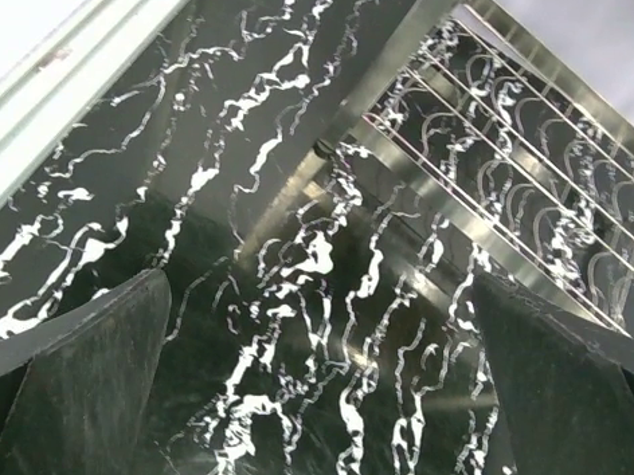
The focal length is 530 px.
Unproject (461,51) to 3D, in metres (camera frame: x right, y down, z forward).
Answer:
(0.187, -0.241, 0.661)

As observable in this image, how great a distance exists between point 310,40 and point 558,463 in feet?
1.78

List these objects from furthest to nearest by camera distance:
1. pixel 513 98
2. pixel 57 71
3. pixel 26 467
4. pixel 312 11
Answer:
1. pixel 513 98
2. pixel 312 11
3. pixel 57 71
4. pixel 26 467

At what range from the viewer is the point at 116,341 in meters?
0.11

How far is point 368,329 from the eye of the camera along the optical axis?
470 millimetres

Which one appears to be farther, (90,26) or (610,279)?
(610,279)

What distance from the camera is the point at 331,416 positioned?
430 millimetres

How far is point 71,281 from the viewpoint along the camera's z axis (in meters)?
0.40

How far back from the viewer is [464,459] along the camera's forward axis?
1.508 feet

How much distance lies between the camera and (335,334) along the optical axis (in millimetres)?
457

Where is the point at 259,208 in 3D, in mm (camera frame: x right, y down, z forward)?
(-51, -26, 474)

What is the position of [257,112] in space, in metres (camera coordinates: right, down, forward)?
(-0.058, -0.123, 0.510)

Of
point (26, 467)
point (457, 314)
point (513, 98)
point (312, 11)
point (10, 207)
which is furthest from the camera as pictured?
point (513, 98)

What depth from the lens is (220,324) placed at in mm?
424

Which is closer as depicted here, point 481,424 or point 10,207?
point 10,207

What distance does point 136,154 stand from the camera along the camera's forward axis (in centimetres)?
44.9

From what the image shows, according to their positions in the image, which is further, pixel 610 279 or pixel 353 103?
pixel 610 279

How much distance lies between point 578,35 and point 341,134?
36.8cm

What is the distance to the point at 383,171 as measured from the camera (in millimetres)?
542

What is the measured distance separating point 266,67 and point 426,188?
209 millimetres

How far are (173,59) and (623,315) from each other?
56.6 centimetres

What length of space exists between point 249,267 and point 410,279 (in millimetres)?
158

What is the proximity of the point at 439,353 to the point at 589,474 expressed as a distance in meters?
0.41
